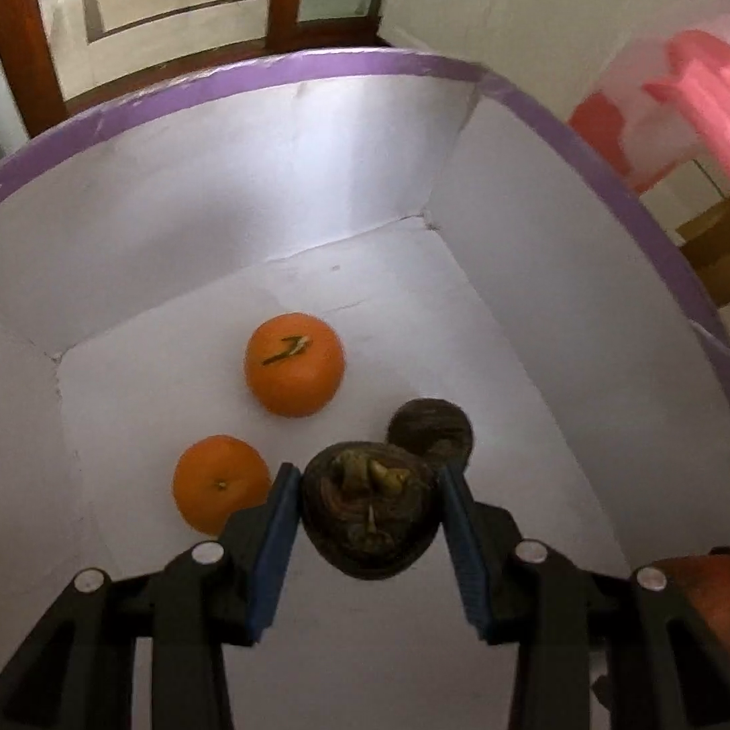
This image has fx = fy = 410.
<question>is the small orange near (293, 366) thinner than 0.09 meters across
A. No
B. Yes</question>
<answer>B. Yes</answer>
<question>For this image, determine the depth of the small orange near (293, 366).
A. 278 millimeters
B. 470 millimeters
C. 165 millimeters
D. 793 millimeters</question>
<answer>C. 165 millimeters</answer>
